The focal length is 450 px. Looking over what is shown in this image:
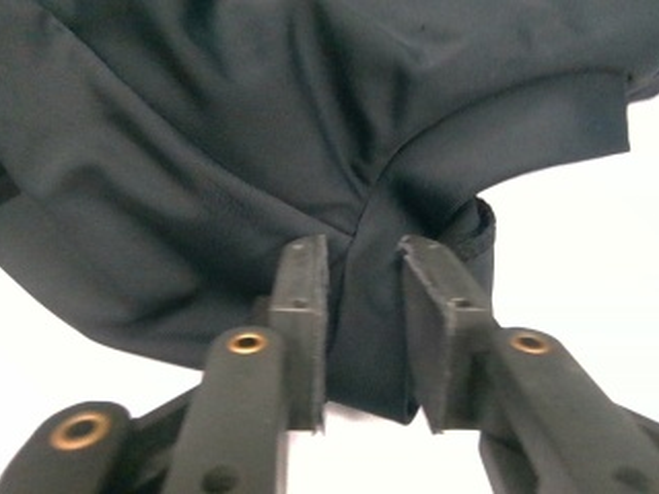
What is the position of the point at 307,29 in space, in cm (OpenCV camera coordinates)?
(-0.6, -5.7, 11.6)

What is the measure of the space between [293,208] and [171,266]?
0.114 feet

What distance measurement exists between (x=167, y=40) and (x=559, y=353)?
0.375ft

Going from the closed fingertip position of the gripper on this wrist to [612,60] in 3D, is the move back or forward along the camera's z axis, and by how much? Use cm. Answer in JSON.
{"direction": "forward", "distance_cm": 2.3}

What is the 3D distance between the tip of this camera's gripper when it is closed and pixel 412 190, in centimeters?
2.9

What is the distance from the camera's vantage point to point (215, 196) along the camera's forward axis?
0.375 ft

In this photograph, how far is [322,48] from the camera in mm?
120

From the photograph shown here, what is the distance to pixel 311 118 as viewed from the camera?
12.4cm

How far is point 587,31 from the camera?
0.433 feet

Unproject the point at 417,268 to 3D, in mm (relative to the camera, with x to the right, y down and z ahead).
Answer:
(18, 4, 93)

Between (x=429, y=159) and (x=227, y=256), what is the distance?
0.196ft

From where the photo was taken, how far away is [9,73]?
0.374 ft

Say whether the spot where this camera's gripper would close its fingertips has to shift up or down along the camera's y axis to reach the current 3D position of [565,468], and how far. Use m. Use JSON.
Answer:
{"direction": "down", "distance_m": 0.017}

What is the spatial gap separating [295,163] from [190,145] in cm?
2.9

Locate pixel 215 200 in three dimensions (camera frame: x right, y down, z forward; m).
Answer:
(-0.029, -0.012, 0.114)

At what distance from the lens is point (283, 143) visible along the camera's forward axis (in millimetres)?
123

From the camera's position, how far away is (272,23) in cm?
11.4

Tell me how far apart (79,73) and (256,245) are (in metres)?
0.064

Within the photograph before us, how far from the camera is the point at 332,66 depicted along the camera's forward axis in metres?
0.122

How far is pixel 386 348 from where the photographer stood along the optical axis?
4.03 inches

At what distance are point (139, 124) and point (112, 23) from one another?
0.027 metres

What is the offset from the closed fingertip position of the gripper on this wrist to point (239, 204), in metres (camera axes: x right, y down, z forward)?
(-0.030, -0.018, 0.001)
